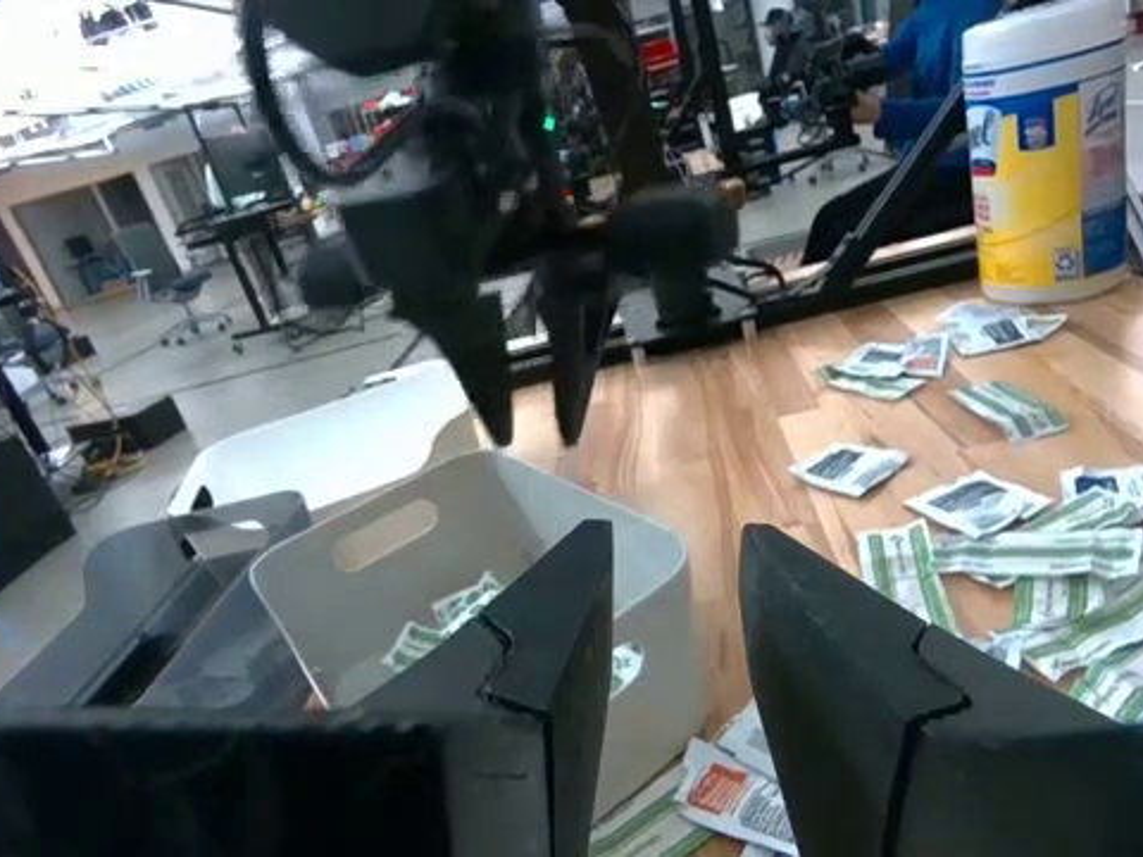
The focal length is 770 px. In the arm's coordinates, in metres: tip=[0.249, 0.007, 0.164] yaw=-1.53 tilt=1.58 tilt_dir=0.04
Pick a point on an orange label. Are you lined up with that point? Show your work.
Orange label: pixel (720, 789)
Spot straight below the gripper: below the picture
Gap right in the picture ≈ -0.014 m
Gap up in the picture ≈ 0.115 m
Picture right, in the arm's axes = (cos(yaw), sin(yaw)) = (cos(-1.53), sin(-1.53)) = (0.041, -0.999)
Picture up, in the arm's axes = (-sin(yaw), cos(yaw)) = (0.999, 0.041)
Move = gap right × picture right + gap up × picture up = -0.014 × (0.041, -0.999) + 0.115 × (0.999, 0.041) = (0.114, 0.019) m
Goal = tip + move = (0.249, 0.007) + (0.114, 0.019) = (0.363, 0.026) m
Length of the move = √(0.114² + 0.019²) = 0.116 m
Lined up (within 0.02 m)? 0.116 ≥ 0.02, so no
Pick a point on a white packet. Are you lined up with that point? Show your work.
White packet: pixel (846, 467)
Spot straight below the gripper: below the picture
Gap right in the picture ≈ 0.087 m
Gap up in the picture ≈ 0.315 m
Picture right, in the arm's axes = (cos(yaw), sin(yaw)) = (cos(-1.53), sin(-1.53)) = (0.041, -0.999)
Picture up, in the arm's axes = (-sin(yaw), cos(yaw)) = (0.999, 0.041)
Move = gap right × picture right + gap up × picture up = 0.087 × (0.041, -0.999) + 0.315 × (0.999, 0.041) = (0.318, -0.074) m
Goal = tip + move = (0.249, 0.007) + (0.318, -0.074) = (0.567, -0.067) m
Length of the move = √(0.318² + (-0.074)²) = 0.326 m
Lined up (within 0.02 m)? 0.326 ≥ 0.02, so no
